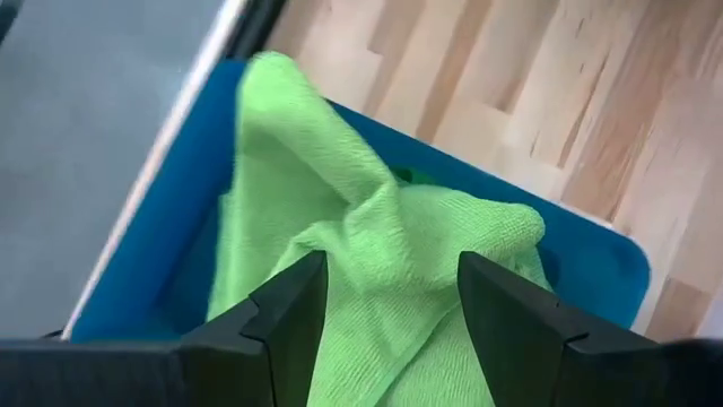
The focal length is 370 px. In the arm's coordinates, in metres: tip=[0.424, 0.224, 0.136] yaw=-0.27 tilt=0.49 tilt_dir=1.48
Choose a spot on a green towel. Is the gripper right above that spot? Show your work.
Green towel: pixel (373, 259)
Spot straight below the gripper: (398, 267)
Gap right in the image ≈ -0.009 m
Gap up in the image ≈ 0.003 m
Image right, in the arm's axes = (cos(yaw), sin(yaw)) = (cos(-0.27), sin(-0.27)) = (0.964, -0.267)
Image up, in the arm's axes = (-sin(yaw), cos(yaw)) = (0.267, 0.964)
Move = gap right × image right + gap up × image up = -0.009 × (0.964, -0.267) + 0.003 × (0.267, 0.964) = (-0.008, 0.005) m
New position = tip + move = (0.424, 0.224) + (-0.008, 0.005) = (0.416, 0.229) m
Length of the move = √((-0.008)² + 0.005²) = 0.009 m
Lined up (within 0.02 m)? 0.009 < 0.02, so yes
